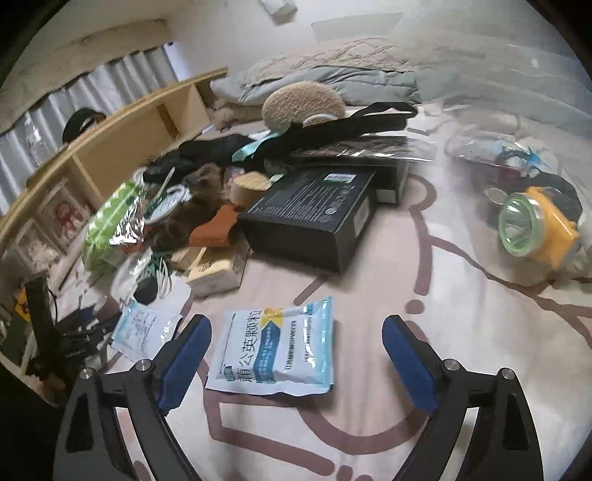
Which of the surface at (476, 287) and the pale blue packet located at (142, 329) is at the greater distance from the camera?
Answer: The pale blue packet located at (142, 329)
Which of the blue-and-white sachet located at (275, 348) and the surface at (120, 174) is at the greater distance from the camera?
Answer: The surface at (120, 174)
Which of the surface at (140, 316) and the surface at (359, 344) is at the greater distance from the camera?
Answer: The surface at (140, 316)
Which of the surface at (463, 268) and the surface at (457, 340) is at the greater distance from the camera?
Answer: The surface at (463, 268)
